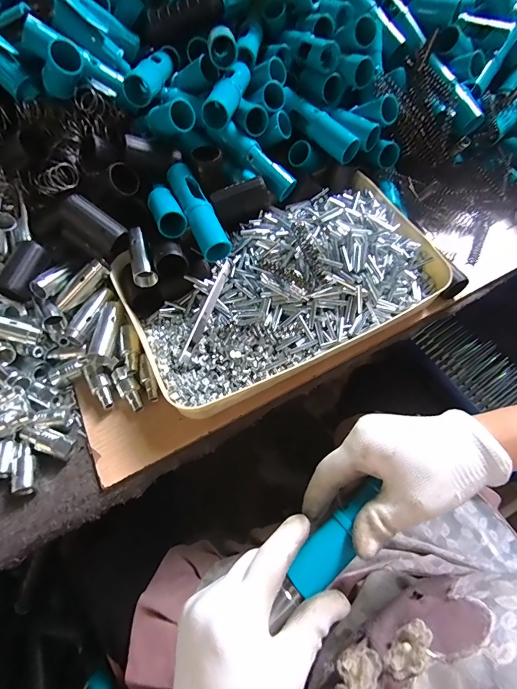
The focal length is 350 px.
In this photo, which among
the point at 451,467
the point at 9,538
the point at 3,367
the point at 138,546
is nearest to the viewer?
the point at 451,467

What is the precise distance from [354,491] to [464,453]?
0.085 m

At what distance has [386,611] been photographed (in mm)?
264

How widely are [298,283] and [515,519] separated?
936mm

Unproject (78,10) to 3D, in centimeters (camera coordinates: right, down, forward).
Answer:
(-19.0, -35.3, 36.9)

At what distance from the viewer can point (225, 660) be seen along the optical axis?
195 millimetres

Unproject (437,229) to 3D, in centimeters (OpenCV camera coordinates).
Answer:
(24.2, -15.5, 47.2)

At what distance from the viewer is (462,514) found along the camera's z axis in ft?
1.388

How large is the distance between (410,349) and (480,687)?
1.527 feet

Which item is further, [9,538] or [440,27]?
[440,27]

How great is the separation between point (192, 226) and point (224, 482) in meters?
0.607

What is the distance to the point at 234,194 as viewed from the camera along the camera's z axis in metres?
0.388

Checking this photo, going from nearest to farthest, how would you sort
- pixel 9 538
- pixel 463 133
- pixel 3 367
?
pixel 9 538 < pixel 3 367 < pixel 463 133

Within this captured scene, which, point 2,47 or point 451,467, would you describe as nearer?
point 451,467

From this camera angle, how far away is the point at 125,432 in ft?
1.159

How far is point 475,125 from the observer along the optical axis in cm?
44.2

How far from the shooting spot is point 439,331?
0.650m

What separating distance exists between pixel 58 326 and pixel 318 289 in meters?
0.282

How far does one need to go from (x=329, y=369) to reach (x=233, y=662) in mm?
256

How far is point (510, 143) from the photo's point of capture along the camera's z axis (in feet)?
1.552

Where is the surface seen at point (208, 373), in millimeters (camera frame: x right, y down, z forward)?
(-48, 28, 340)

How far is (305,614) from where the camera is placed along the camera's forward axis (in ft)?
0.738

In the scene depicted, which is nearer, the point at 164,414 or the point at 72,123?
the point at 164,414
